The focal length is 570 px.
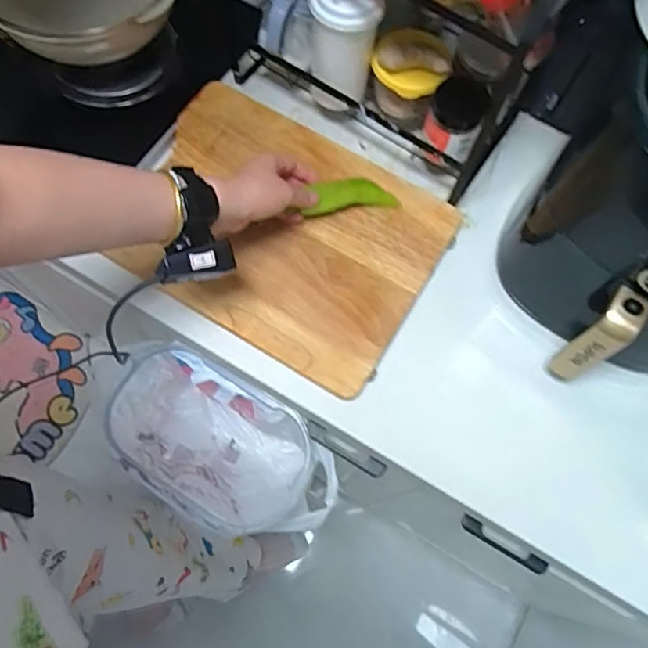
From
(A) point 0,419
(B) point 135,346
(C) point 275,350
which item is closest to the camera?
(C) point 275,350

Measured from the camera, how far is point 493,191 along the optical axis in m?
0.747

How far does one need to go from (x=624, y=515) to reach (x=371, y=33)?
0.600 meters

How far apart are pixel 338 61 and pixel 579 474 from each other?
22.10 inches

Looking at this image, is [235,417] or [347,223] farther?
[235,417]

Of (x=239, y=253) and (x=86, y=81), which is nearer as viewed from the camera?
(x=239, y=253)

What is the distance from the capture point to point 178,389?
89.4 cm

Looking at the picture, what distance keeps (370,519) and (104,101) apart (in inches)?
42.64

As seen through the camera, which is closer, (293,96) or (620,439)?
(620,439)

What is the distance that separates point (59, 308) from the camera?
1446 mm

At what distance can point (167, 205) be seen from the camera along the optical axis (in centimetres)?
48.2

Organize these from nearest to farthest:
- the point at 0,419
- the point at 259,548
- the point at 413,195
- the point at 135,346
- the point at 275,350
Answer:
the point at 275,350, the point at 413,195, the point at 135,346, the point at 259,548, the point at 0,419

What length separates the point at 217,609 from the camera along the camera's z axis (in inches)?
58.20

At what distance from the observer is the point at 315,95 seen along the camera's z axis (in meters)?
0.729

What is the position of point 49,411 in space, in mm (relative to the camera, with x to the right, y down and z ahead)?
(-674, 215, 1408)

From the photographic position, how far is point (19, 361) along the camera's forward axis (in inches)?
57.47

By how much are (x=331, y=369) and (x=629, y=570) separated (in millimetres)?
379

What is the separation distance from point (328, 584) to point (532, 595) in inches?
19.18

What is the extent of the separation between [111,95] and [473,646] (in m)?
1.346

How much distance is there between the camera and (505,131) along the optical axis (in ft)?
2.533

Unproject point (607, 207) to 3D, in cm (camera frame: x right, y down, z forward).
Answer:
(27.2, -11.1, 54.9)

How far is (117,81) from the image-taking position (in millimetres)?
769

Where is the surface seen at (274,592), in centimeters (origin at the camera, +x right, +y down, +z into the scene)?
(-12.7, 68.7, 146.2)
